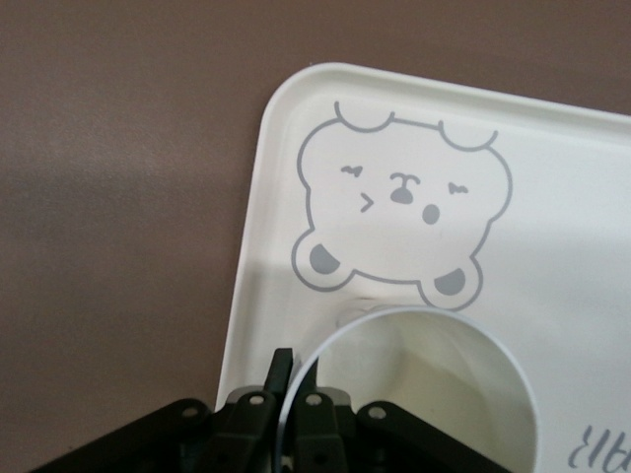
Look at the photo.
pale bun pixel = No pale bun in this image
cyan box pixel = Can't see any cyan box
measured depth of the upright cup at 444,393 (cm) = 17
